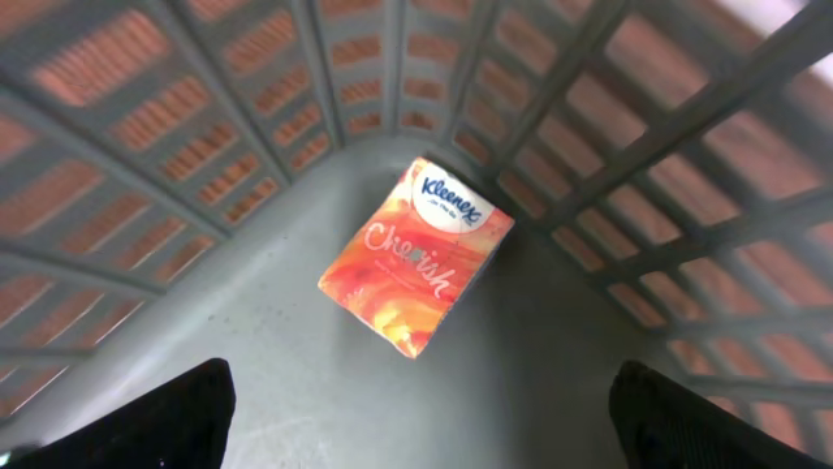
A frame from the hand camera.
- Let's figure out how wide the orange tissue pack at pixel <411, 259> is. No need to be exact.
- 2 inches
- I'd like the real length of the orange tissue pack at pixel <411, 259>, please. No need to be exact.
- 3 inches
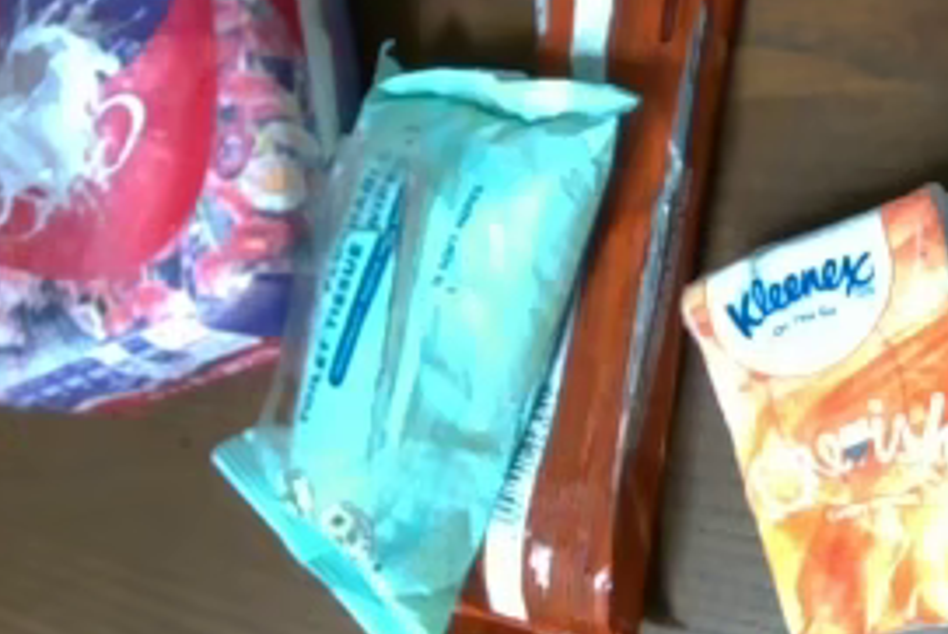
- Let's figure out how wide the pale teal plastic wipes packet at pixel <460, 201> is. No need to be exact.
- 2 inches
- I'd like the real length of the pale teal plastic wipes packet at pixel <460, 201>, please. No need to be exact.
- 5 inches
